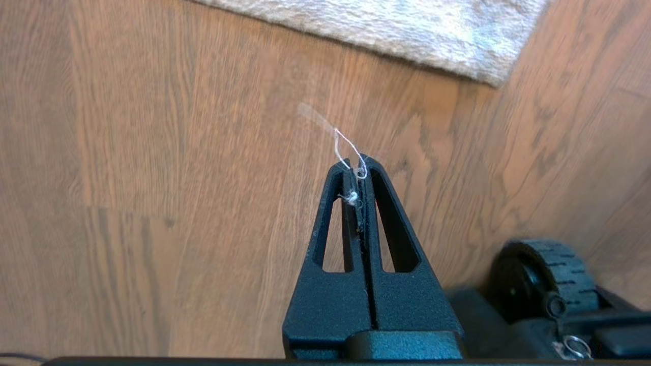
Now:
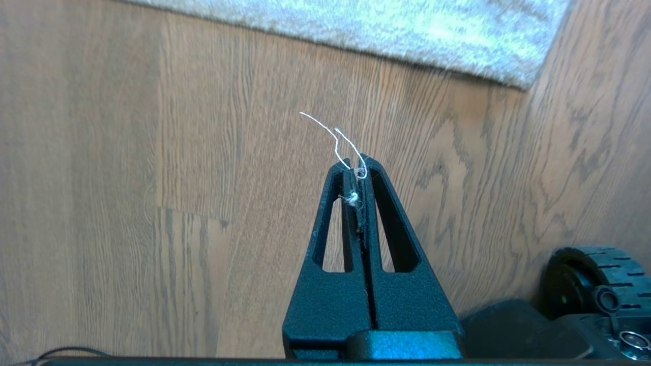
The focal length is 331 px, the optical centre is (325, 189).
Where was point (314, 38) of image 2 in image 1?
[268, 17]
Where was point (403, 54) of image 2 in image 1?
[371, 42]
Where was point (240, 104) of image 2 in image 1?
[180, 92]
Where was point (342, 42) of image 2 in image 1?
[301, 25]
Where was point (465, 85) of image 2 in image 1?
[435, 78]
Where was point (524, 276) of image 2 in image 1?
[477, 265]
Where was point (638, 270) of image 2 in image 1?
[580, 268]
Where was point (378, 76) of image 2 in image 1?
[342, 65]
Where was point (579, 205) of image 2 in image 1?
[533, 200]
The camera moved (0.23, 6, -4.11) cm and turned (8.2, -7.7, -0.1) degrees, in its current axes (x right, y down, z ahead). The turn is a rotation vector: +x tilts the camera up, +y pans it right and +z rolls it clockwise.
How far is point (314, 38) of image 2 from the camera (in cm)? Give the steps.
Same point in image 1: (268, 17)
Lens distortion: small
With the camera's turn undone = (268, 17) rotated by (-8.2, 7.7, 0.1) degrees = (315, 75)
Shift in y = 75 - 38 = 37 px
Pixels from centre = 75 - 189 = -114 px
Depth = (focal length * move down - pixels from centre * move ahead) / shift = (331 * 6 - (-114) * (-4.11)) / 37 = (1986 - 468.54) / 37 = 1517.46 / 37 = 41.0 cm
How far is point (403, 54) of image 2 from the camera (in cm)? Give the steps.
Same point in image 1: (371, 42)
Lens distortion: small
With the camera's turn undone = (371, 42) rotated by (-8.2, 7.7, 0.1) degrees = (414, 93)
Shift in y = 93 - 54 = 39 px
Pixels from centre = 93 - 189 = -96 px
Depth = (focal length * move down - pixels from centre * move ahead) / shift = (331 * 6 - (-96) * (-4.11)) / 39 = (1986 - 394.56) / 39 = 1591.44 / 39 = 40.8 cm
